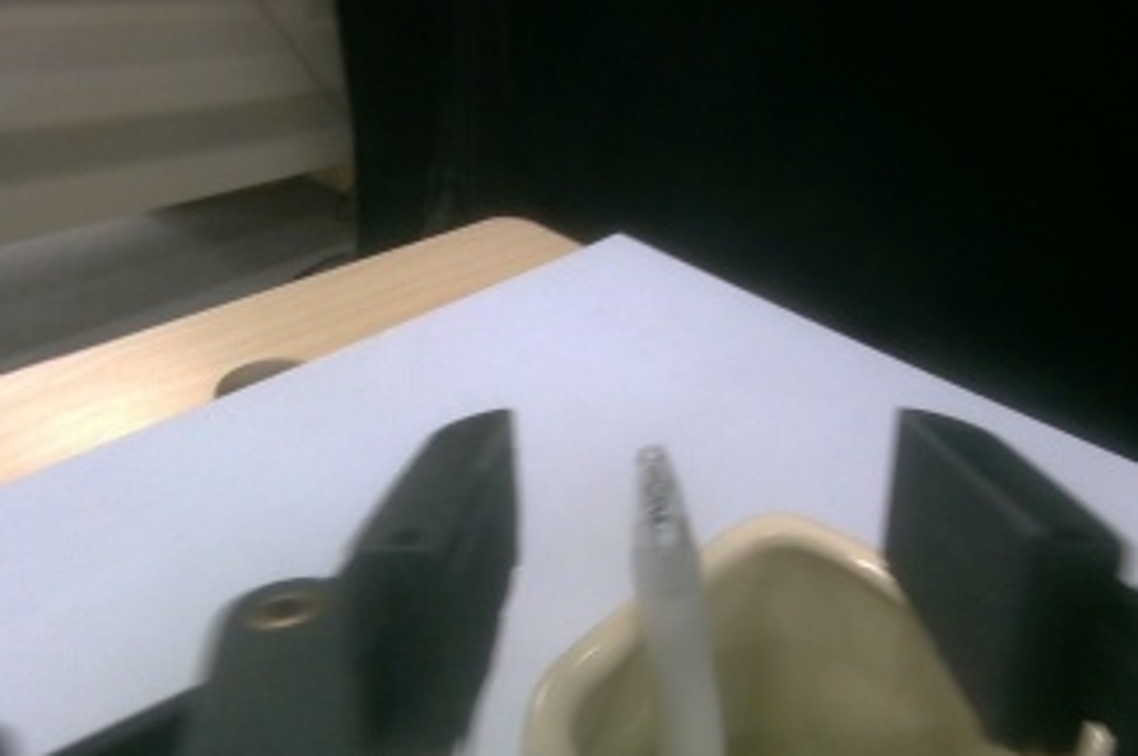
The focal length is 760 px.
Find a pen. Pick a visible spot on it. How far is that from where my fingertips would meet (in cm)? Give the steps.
Where the fingertips would meet: at (695, 470), depth ~ 11.4 cm
Pen: at (670, 568), depth ~ 12.0 cm
Ahead = object depth - fingertip depth = 12.0 - 11.4 = 0.6 cm
Right of the fingertips ~ -0.3 cm
Down from the fingertips ~ 1.6 cm
Straight-line distance = sqrt(ahead**2 + right**2 + down**2) = sqrt(0.6**2 + (-0.3)**2 + 1.6**2) = 1.7 cm
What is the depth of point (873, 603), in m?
0.151
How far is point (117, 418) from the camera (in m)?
0.337
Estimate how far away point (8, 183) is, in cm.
115.1
